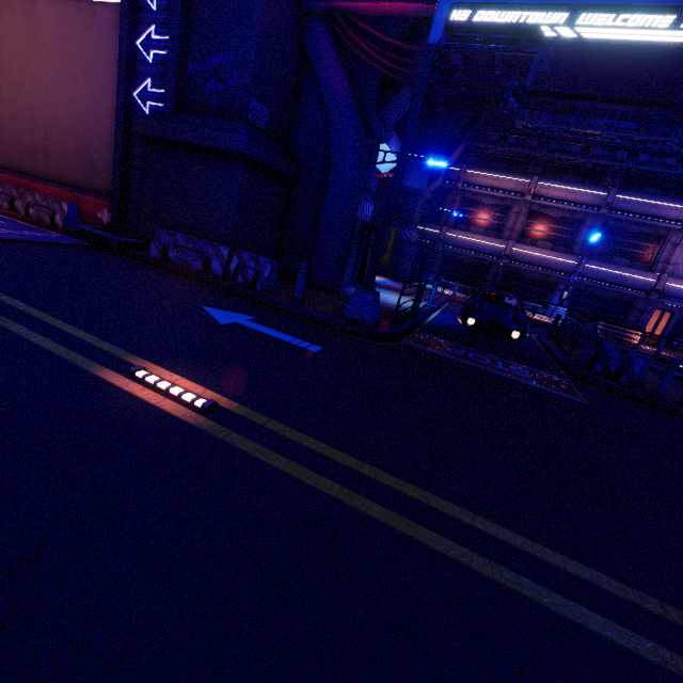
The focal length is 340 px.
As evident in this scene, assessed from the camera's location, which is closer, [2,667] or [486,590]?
[2,667]

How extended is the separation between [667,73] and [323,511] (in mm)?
9153

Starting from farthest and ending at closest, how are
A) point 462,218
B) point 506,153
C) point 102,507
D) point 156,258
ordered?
point 462,218 > point 506,153 > point 156,258 > point 102,507

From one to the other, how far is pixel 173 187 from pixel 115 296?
6.01 meters

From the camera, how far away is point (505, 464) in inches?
165

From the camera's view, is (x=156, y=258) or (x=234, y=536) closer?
(x=234, y=536)

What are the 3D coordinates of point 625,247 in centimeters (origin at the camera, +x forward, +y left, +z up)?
(2431, -2025, 672)

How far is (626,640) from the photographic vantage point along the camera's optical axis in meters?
2.36

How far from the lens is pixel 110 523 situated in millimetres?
2264

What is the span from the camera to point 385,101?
1298 cm

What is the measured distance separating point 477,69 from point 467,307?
17.1 metres

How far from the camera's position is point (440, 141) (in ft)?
76.5

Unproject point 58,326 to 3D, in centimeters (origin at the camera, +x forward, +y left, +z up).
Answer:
(486, 404, 22)

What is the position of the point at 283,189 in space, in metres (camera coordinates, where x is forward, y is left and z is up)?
(12.24, 2.08, 5.45)

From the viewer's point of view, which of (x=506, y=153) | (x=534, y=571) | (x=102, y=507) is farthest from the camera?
(x=506, y=153)

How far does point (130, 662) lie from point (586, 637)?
2.79 m

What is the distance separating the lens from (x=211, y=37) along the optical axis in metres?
10.1

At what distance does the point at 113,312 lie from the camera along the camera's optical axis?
589 centimetres

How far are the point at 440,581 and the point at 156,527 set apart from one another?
2.02 meters

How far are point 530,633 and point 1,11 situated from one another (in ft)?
74.5

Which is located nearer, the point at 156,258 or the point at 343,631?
the point at 343,631

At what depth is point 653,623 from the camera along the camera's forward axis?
8.34 feet

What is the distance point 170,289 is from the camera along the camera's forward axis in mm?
8148
